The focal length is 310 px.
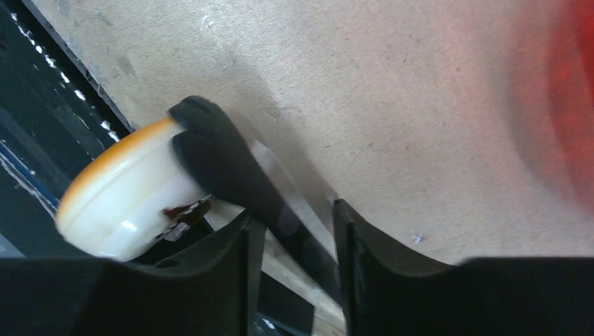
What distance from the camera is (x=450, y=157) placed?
5.37 inches

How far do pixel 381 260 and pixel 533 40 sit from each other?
4.17 inches

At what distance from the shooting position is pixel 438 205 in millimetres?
147

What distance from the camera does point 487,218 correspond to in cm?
14.7

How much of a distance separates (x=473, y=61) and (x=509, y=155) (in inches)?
1.78

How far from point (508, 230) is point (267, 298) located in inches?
4.88

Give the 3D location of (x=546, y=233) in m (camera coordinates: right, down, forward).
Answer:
(0.119, 0.029, 0.146)

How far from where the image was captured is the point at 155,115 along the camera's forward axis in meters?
0.146

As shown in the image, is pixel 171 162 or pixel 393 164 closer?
pixel 171 162

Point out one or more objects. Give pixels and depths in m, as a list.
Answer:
- cream pastry (118,195): 0.090 m

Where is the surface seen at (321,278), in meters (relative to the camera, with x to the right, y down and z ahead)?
(0.009, 0.050, 0.145)

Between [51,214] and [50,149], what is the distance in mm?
41

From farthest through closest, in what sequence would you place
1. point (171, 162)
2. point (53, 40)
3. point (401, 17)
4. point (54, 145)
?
1. point (54, 145)
2. point (53, 40)
3. point (401, 17)
4. point (171, 162)

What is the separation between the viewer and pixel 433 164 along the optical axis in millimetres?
139

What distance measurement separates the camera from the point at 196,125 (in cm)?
9.9

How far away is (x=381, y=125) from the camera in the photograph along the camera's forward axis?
5.28 inches

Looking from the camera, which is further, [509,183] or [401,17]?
[509,183]

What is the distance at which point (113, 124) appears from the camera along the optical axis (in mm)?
150
